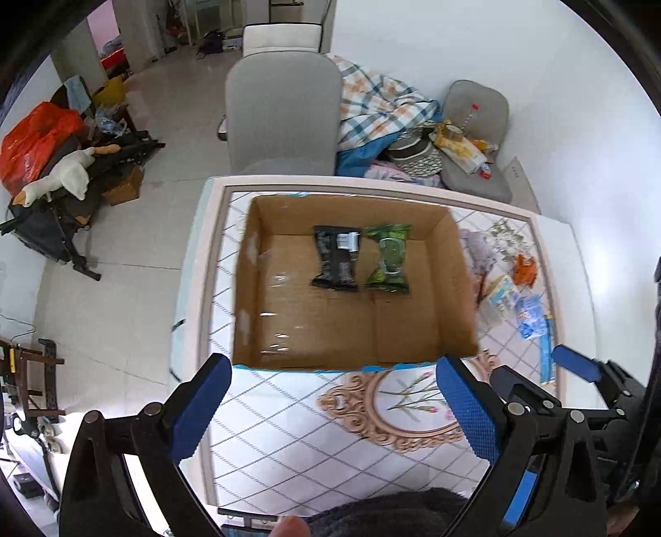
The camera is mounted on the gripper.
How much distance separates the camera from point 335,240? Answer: About 42.2 cm.
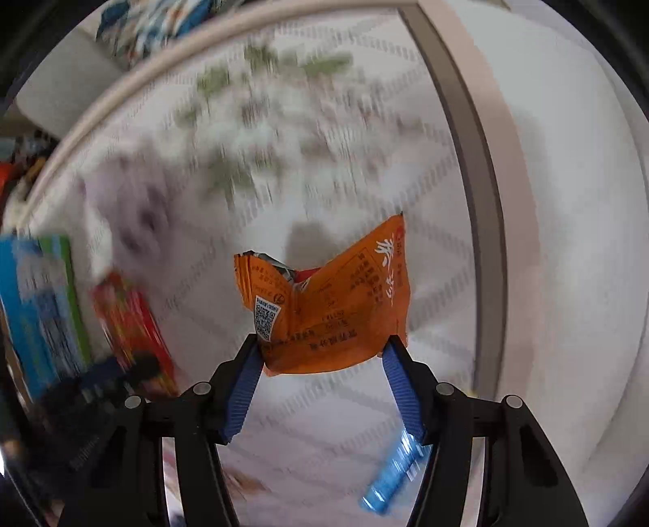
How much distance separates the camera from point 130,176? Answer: About 14.3 cm.
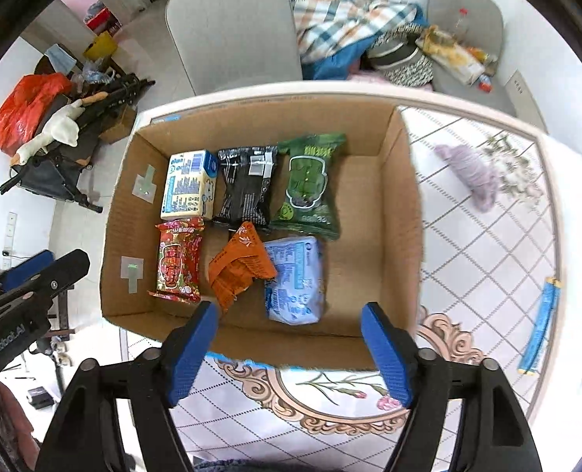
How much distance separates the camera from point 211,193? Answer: About 29.7 cm.
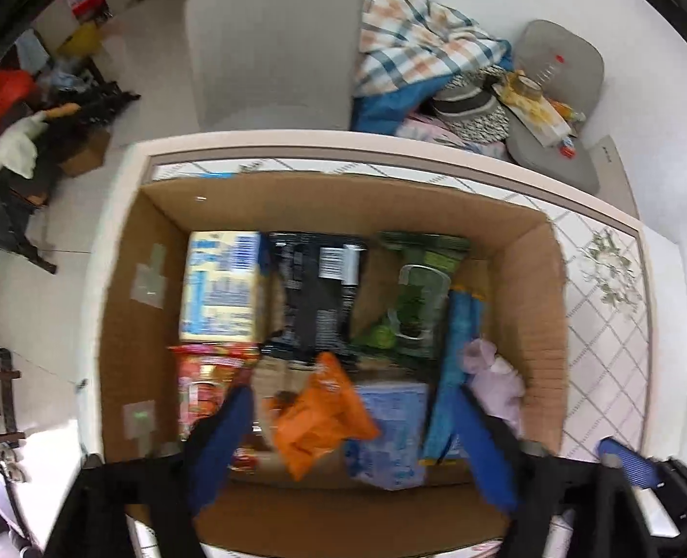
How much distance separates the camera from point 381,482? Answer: About 19.3 cm.
